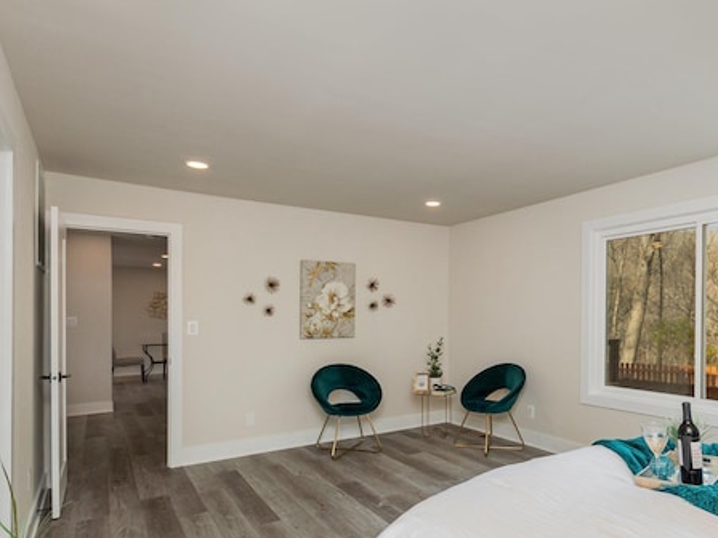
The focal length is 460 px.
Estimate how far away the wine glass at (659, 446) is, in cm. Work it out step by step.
Opposite edges: (653, 421), (664, 480)
Actual size ≈ 23.3 cm
Apparent size = √((664 − 653)² + (480 − 421)²) = 60 px
Distance = focal length × actual size ÷ apparent size = 460 × 23.3 ÷ 60 = 178.6 cm
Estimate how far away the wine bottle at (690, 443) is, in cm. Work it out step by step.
Opposite edges: (686, 401), (693, 485)
Actual size ≈ 30.4 cm
Apparent size = √((693 − 686)² + (485 − 401)²) = 84 px
Distance = focal length × actual size ÷ apparent size = 460 × 30.4 ÷ 84 = 166.5 cm
